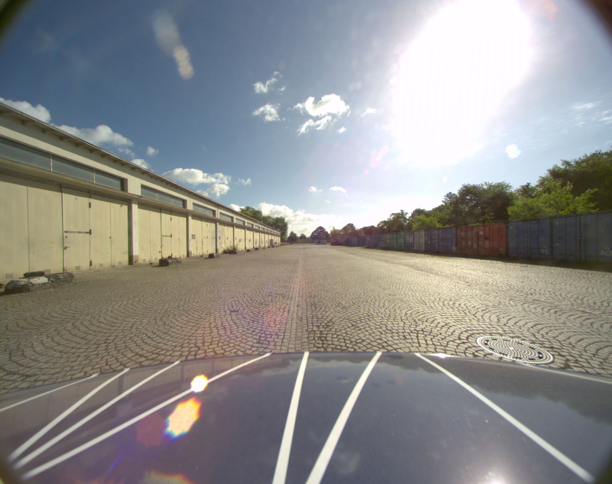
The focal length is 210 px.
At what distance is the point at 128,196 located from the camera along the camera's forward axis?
452 inches

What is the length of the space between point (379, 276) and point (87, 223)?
13343 millimetres

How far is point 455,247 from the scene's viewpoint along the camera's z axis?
66.1ft

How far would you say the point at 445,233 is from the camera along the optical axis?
70.7 ft

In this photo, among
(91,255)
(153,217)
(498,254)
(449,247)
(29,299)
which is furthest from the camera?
(449,247)

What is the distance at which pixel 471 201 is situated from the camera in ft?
142

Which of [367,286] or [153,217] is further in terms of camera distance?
[153,217]

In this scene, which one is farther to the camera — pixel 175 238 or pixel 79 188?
pixel 175 238

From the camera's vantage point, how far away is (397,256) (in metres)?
20.9

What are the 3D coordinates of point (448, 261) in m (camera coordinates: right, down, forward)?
(9.86, 1.16, 15.02)

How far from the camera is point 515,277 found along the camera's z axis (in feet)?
28.5

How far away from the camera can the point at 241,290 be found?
707 centimetres

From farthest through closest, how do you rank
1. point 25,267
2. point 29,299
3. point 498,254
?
1. point 498,254
2. point 25,267
3. point 29,299

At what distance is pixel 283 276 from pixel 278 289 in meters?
2.67

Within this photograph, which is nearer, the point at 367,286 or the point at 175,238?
the point at 367,286

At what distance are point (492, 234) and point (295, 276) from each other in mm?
16010

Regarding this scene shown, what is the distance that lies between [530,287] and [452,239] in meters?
15.1

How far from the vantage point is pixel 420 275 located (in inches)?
393

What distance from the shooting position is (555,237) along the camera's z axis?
12.2m

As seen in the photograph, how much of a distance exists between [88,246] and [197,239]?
9.97m

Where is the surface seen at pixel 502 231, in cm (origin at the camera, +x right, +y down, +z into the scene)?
(1401, -90, 1543)

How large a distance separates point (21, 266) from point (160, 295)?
5814 millimetres

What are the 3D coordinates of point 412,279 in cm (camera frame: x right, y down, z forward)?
(437, 145, 890)
